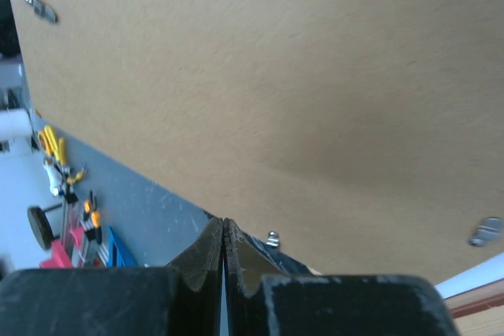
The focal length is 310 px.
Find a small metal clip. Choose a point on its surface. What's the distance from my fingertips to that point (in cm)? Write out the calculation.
Where the fingertips would meet: pixel (223, 226), depth ≈ 14.8 cm
Small metal clip: pixel (490, 227), depth ≈ 14.4 cm
Forward = object depth - fingertip depth = 14.4 - 14.8 = -0.4 cm
Right of the fingertips ≈ 12.8 cm
Down from the fingertips ≈ 0.0 cm
Distance = sqrt(forward^2 + right^2 + down^2) = sqrt((-0.4)^2 + 12.8^2 + 0.0^2) = 12.8 cm
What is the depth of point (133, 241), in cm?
56.7
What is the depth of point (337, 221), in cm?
18.2
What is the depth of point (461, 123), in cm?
12.5
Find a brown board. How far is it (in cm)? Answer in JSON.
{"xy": [316, 113], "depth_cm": 14.6}
